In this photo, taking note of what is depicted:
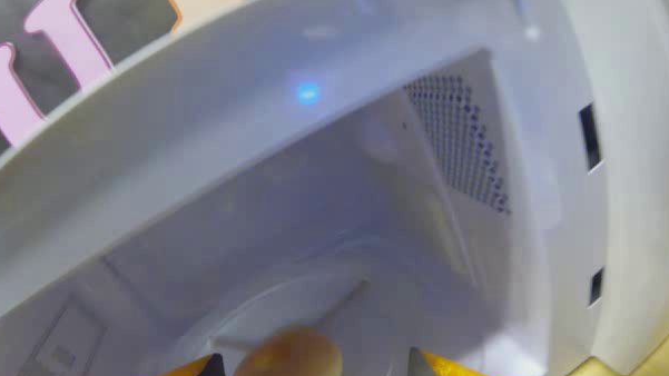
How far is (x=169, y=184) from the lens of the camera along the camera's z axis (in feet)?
0.221

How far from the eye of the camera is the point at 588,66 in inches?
3.30

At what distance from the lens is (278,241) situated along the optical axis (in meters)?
0.367

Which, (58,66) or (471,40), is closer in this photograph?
(471,40)

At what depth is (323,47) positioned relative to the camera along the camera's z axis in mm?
67

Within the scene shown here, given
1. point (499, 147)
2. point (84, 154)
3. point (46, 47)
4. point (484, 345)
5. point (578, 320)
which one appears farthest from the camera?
point (46, 47)

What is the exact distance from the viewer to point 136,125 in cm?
6.1

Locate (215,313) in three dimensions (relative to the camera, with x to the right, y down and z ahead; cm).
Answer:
(-11.7, 14.0, 31.5)

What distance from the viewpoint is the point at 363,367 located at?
205mm

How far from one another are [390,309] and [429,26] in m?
0.226

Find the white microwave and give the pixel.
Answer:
(620,136)

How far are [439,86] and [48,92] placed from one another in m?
0.565

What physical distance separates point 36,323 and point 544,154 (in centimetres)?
32.0

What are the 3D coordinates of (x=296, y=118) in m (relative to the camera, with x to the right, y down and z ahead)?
(-0.008, -0.016, 0.071)

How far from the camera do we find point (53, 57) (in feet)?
1.251

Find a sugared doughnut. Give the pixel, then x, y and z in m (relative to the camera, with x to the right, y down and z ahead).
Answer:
(286, 373), at (-0.032, 0.149, 0.218)

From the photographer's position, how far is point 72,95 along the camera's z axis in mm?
411

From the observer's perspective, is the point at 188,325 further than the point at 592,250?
Yes

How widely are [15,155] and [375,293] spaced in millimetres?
259
